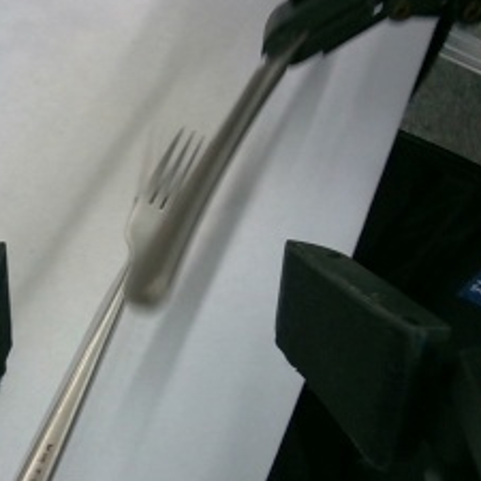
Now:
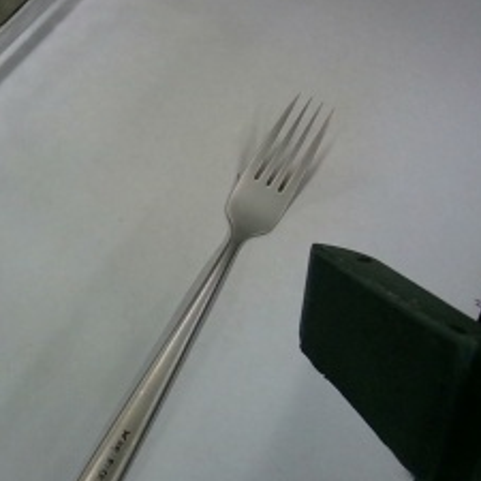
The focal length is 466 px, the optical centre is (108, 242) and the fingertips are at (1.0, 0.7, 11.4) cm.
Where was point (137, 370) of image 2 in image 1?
[56, 390]
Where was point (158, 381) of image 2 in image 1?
[73, 398]
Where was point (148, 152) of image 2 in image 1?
[52, 182]
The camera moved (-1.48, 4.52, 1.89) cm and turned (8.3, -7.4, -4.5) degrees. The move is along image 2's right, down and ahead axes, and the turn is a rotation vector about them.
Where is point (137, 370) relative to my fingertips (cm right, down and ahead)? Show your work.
Match in image 1: (56, 390)
Lens distortion: small
Corrected for the turn = (56, 390) rotated by (-8.3, 7.4, 4.5) degrees = (100, 464)
Disparity in y = 464 − 370 = 94 px
Pixels from centre = 464 − 242 = 222 px
Depth = (focal length × move down − pixels from centre × move ahead) / disparity = (466 × 4.52 − 222 × 1.89) / 94 = (2106.32 − 419.58) / 94 = 1686.74 / 94 = 17.9 cm
Right of the camera = (x − centre x) × depth / focal length = (137 − 108) × 17.9 / 466 = 1.1 cm
Down from the camera = (y − centre y) × depth / focal length = (370 − 242) × 17.9 / 466 = 4.9 cm
From the fingertips = (right, down, depth) − fingertips = (1.1, 4.9, 17.9) − (1.0, 0.7, 11.4) = (0.1, 4.2, 6.5) cm
Between the fingers? no
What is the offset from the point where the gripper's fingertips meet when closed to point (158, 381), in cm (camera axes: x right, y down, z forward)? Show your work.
Match in image 1: (73, 398)
Lens distortion: small
Corrected for the turn = (73, 398) rotated by (-8.3, 7.4, 4.5) degrees = (117, 476)
Disparity in y = 476 − 381 = 95 px
Pixels from centre = 476 − 242 = 234 px
Depth = (focal length × move down − pixels from centre × move ahead) / disparity = (466 × 4.52 − 234 × 1.89) / 95 = (2106.32 − 442.26) / 95 = 1664.06 / 95 = 17.5 cm
Right of the camera = (x − centre x) × depth / focal length = (158 − 108) × 17.5 / 466 = 1.9 cm
Down from the camera = (y − centre y) × depth / focal length = (381 − 242) × 17.5 / 466 = 5.2 cm
From the fingertips = (right, down, depth) − fingertips = (1.9, 5.2, 17.5) − (1.0, 0.7, 11.4) = (0.9, 4.5, 6.1) cm
Between the fingers? no
